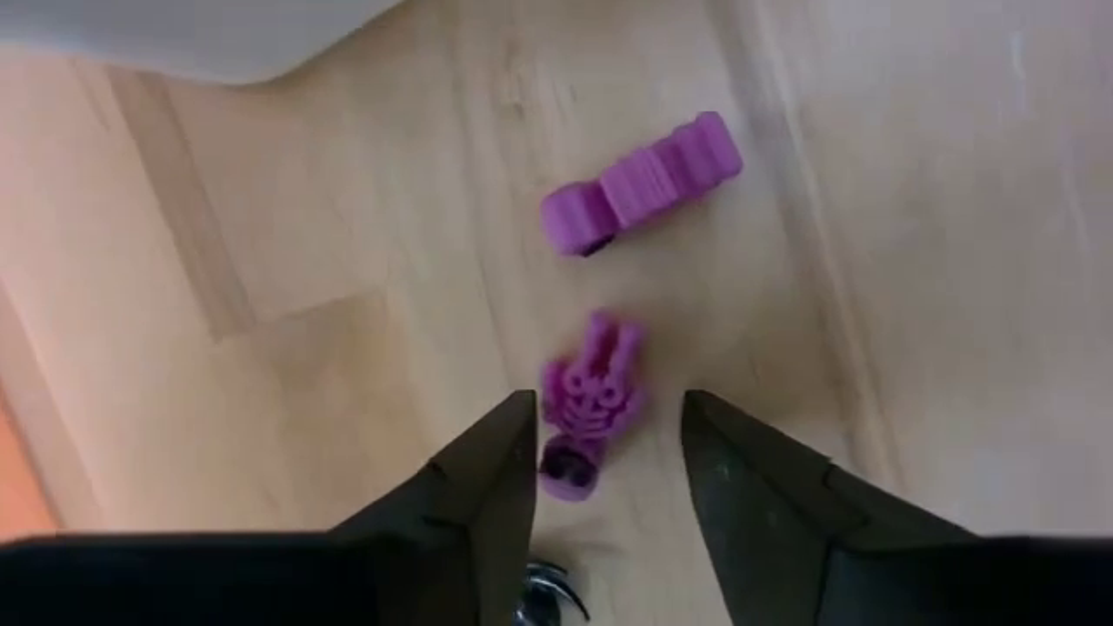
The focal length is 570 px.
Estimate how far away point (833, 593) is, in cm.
5.9
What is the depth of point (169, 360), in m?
0.120
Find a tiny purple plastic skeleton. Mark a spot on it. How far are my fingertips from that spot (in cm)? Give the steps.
Where the fingertips would meet: pixel (613, 416), depth: about 11.0 cm
Tiny purple plastic skeleton: pixel (593, 399), depth: about 10.1 cm
Ahead = object depth - fingertip depth = 10.1 - 11.0 = -0.9 cm
Right of the fingertips: about -0.4 cm
Down from the fingertips: about -0.5 cm
Distance = sqrt(ahead^2 + right^2 + down^2) = sqrt((-0.9)^2 + (-0.4)^2 + (-0.5)^2) = 1.1 cm
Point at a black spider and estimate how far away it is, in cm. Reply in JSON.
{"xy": [546, 576], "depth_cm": 11.5}
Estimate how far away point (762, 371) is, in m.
0.105
